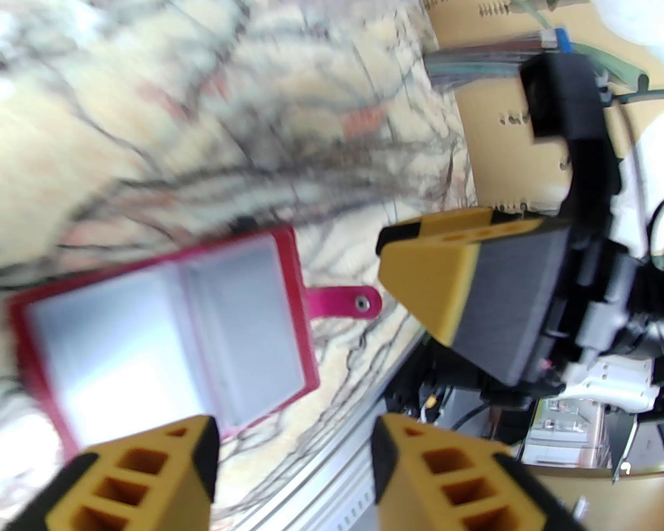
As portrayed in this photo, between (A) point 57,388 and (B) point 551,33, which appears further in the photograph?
(B) point 551,33

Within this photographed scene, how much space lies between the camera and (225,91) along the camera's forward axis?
17.4 centimetres

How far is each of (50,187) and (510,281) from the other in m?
0.176

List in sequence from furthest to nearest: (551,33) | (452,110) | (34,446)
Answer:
(452,110) → (551,33) → (34,446)

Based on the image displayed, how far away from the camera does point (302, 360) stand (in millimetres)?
212

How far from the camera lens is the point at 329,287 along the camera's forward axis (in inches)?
8.72

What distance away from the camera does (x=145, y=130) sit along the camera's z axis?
0.140m

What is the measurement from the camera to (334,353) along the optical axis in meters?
0.251

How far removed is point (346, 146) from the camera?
25.9 cm

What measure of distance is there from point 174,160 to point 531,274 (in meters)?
0.158

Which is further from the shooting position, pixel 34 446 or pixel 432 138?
pixel 432 138

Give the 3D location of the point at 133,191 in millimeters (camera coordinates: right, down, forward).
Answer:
(-86, -32, 138)

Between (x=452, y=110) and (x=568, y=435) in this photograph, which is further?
(x=568, y=435)

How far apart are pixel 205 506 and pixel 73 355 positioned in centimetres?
8.2

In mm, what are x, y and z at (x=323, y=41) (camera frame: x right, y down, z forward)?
(-3, -173, 240)

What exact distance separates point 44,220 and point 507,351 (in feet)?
0.600

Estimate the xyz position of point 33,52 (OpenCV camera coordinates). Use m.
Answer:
(-0.125, -0.091, 0.088)

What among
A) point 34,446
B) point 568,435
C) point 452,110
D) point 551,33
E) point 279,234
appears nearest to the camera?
point 34,446

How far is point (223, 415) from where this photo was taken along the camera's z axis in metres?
0.166

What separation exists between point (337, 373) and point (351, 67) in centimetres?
24.4

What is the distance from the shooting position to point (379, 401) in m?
0.306

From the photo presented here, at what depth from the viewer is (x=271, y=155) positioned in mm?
202

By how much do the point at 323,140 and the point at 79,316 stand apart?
190mm
